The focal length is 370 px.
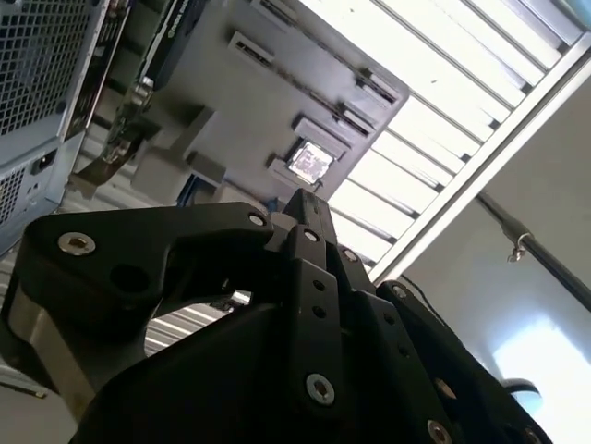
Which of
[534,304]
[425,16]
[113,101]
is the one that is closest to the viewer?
[425,16]

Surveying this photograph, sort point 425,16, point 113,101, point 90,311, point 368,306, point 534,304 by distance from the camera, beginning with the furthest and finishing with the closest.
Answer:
point 534,304
point 113,101
point 425,16
point 368,306
point 90,311

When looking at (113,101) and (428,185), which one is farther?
(428,185)

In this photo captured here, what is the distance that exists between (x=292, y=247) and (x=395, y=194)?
31.1cm

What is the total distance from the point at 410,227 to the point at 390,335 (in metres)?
0.35

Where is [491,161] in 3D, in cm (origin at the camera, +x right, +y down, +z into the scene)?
(20.4, -6.2, 37.6)

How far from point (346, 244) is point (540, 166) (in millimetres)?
893

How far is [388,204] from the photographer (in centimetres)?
40.3

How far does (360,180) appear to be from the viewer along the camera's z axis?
1.269 ft

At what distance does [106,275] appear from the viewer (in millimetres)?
68

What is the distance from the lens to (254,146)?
356mm

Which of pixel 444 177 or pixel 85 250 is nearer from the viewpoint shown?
pixel 85 250

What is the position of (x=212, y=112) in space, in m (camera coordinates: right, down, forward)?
(-0.076, -0.100, 0.335)

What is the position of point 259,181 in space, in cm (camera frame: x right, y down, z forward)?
(-3.7, -4.0, 37.4)

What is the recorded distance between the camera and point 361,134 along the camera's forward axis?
0.35 metres

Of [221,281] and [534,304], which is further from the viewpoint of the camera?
[534,304]

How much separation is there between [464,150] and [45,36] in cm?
35.8

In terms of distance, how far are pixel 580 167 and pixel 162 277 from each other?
1.31 meters

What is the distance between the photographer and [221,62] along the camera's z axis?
1.032ft

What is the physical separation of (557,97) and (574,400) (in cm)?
211.5

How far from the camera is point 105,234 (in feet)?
0.25

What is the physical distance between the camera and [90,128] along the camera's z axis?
13.79 inches

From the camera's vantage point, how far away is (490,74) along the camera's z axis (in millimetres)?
335
